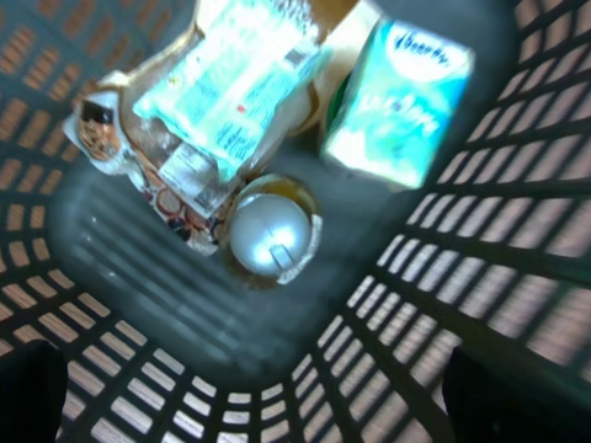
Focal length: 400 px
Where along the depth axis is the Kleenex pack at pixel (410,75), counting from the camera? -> 19.5 cm.
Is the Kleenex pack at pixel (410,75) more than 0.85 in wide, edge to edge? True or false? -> True.
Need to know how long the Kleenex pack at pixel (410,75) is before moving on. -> 7.5 cm.
